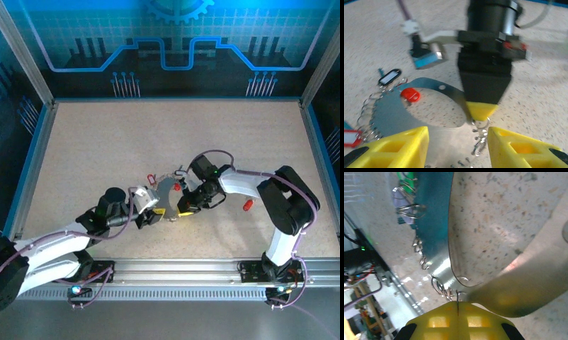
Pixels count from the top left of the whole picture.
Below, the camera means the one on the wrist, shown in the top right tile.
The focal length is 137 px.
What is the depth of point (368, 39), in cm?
33.5
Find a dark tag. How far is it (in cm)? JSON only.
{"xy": [389, 76], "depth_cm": 25.5}
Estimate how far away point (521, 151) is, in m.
0.072
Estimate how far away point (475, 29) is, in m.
0.146
